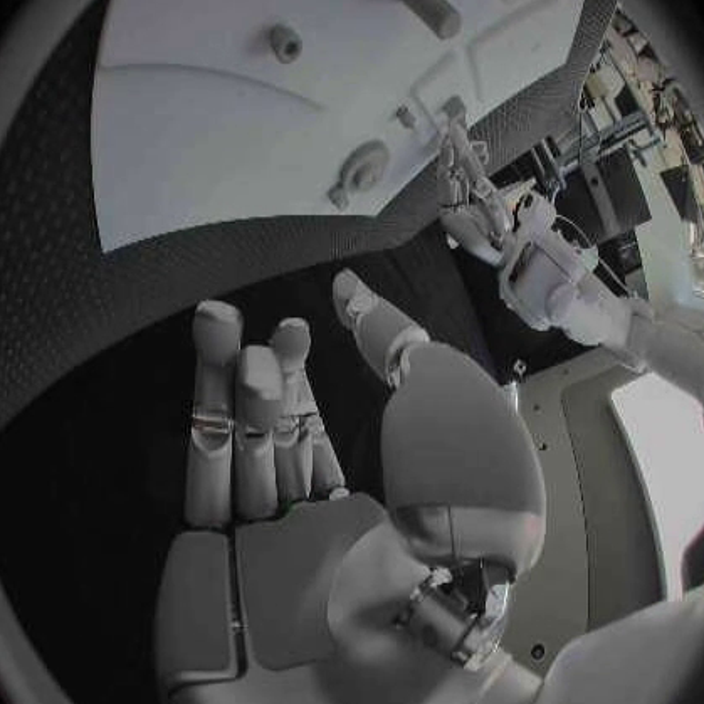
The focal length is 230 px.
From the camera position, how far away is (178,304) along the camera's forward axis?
22.1 cm

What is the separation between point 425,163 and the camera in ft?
0.971

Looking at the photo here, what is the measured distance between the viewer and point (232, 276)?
0.858 ft

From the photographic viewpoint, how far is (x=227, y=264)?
23.4cm

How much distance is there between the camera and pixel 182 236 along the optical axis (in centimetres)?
15.0

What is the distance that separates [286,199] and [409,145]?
0.160 meters

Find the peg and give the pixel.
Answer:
(284,42)

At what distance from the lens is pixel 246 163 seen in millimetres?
134

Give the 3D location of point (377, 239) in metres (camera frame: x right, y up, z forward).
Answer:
(0.064, 0.228, 0.540)

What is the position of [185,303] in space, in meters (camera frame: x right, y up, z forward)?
(-0.203, 0.050, 0.229)

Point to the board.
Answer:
[207, 123]

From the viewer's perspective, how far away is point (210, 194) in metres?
0.134

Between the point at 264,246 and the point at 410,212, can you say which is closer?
the point at 264,246

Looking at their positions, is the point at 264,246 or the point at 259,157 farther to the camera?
the point at 264,246

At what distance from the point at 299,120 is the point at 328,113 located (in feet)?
0.077

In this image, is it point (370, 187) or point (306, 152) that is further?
point (370, 187)

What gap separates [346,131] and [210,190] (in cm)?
12.0

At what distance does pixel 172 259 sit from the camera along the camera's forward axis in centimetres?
16.0

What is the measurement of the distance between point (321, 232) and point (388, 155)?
14.5cm
